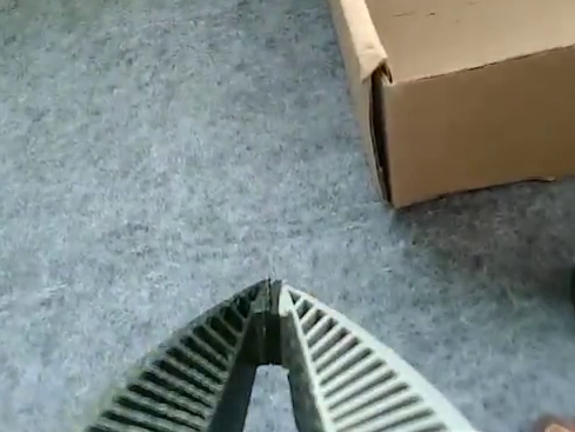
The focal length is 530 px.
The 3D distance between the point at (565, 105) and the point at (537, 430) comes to 7.7cm.
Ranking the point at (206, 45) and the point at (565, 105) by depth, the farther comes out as the point at (206, 45).
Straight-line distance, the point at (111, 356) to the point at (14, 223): 7.1cm.
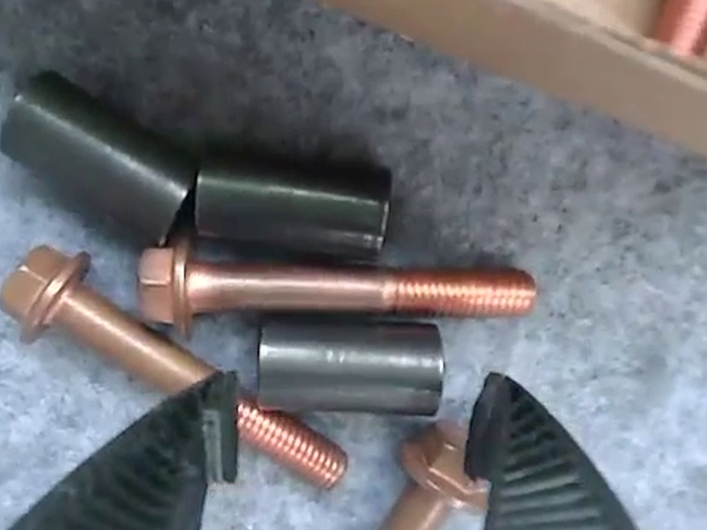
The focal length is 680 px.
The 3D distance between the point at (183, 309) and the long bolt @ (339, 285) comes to 3.0cm.
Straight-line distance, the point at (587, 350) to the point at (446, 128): 5.5cm.
